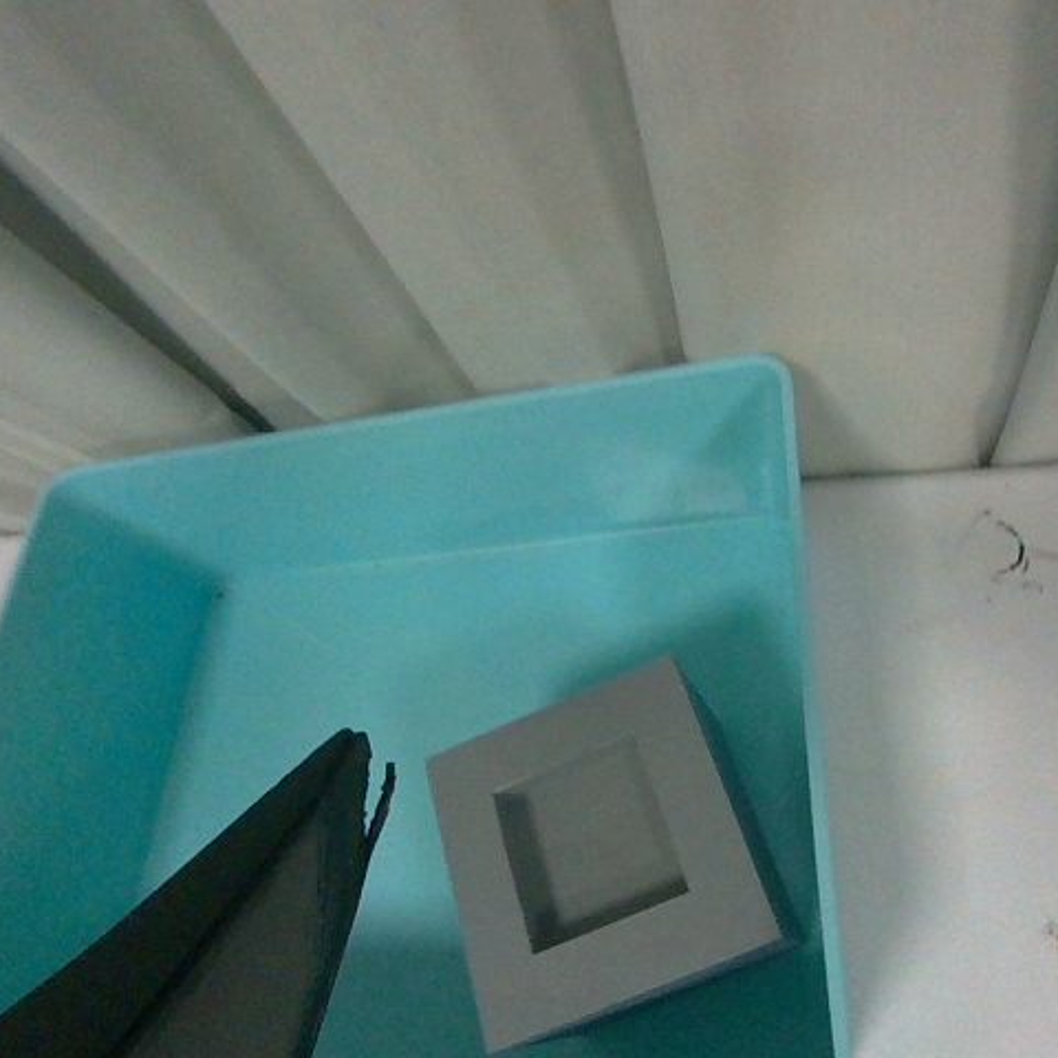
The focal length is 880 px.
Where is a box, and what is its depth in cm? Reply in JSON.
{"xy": [605, 876], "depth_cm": 26.6}
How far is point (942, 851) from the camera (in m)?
0.311
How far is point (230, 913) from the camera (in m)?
0.071
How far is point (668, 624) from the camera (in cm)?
37.3
